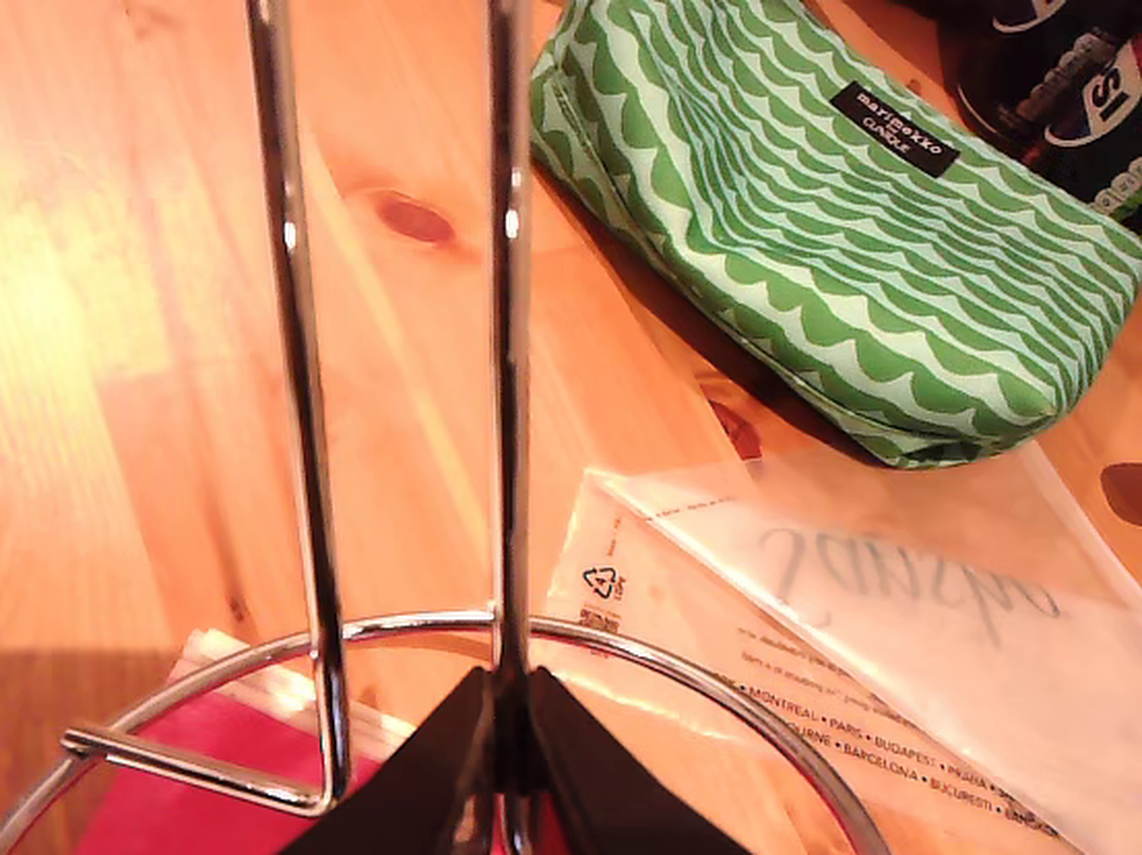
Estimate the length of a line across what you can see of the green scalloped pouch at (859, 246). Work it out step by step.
Actual size ≈ 21.1 cm
Endpoints: (553, 35), (1080, 398)
Size in pixels = √((1080 - 553)² + (398 - 35)²) = 640 px
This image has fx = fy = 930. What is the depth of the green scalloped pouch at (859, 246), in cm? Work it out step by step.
Depth = focal length × actual size / size in pixels = 930 × 21.1 / 640 = 30.7 cm
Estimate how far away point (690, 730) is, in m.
0.263
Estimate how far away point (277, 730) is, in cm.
23.4
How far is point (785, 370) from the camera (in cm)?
30.3
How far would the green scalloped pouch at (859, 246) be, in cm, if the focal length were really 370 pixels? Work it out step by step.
Depth = focal length × actual size / size in pixels = 370 × 21.1 / 640 = 12.2 cm
